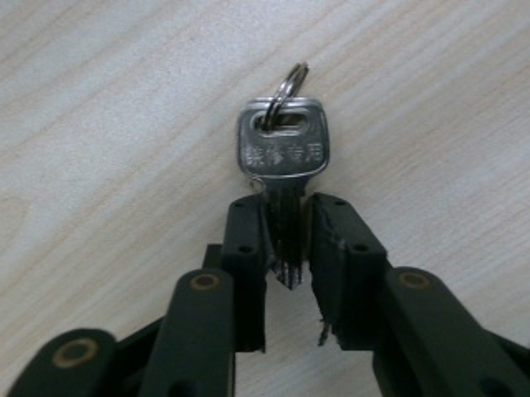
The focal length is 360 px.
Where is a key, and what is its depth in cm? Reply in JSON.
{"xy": [284, 153], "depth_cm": 8.7}
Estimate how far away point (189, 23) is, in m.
0.10
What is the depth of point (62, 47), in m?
0.10
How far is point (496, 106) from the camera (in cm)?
10.4
